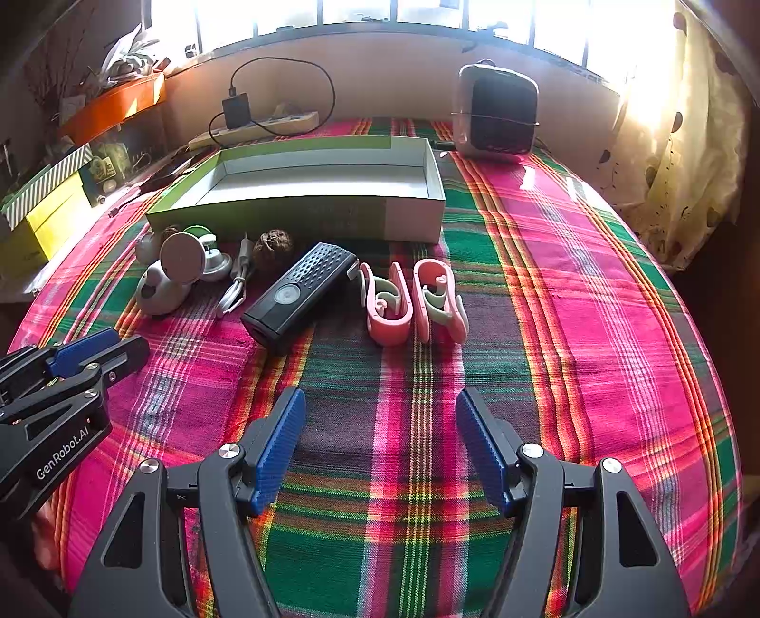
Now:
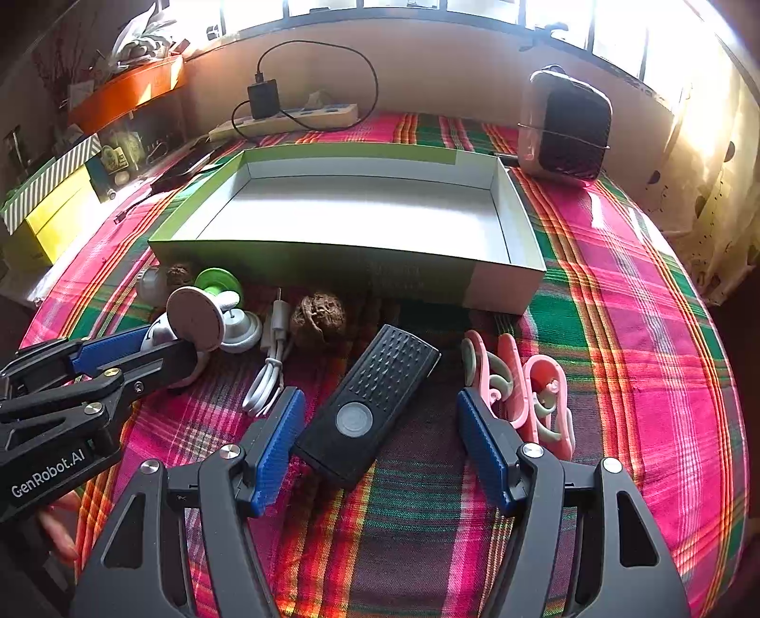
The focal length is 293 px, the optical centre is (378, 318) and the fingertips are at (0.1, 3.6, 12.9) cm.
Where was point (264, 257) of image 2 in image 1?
[235, 215]
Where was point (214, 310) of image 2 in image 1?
[198, 246]
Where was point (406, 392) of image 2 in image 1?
[327, 278]
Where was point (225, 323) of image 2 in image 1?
[206, 256]
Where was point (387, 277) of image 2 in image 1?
[325, 220]
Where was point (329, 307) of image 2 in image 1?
[280, 236]
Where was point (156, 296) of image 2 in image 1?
[152, 254]
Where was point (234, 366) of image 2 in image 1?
[210, 293]
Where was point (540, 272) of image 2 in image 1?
[440, 201]
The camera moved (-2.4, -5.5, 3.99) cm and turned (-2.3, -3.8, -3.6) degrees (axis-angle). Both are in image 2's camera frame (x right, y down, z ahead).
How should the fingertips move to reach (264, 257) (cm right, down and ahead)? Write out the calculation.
Match in image 1: (235, 215)
Lens distortion: too large to triangulate
Estimated depth ≈ 14.6 cm
Right of the camera ≈ -6.1 cm
Down from the camera ≈ -3.3 cm
From the fingertips = (right, down, depth) - fingertips = (-6.1, -3.3, 14.6) - (0.1, 3.6, 12.9) = (-6.2, -6.9, 1.7) cm
Between the fingers? no
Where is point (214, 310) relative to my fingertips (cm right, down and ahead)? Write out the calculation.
Match in image 1: (198, 246)
Lens distortion: too large to triangulate
Estimated depth ≈ 11.2 cm
Right of the camera ≈ -7.0 cm
Down from the camera ≈ -0.4 cm
From the fingertips = (right, down, depth) - fingertips = (-7.0, -0.4, 11.2) - (0.1, 3.6, 12.9) = (-7.1, -4.0, -1.7) cm
Between the fingers? no
